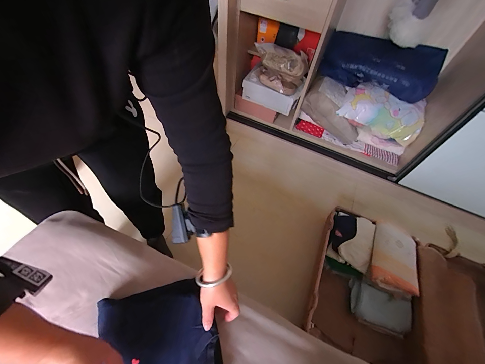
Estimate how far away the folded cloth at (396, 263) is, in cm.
97.4
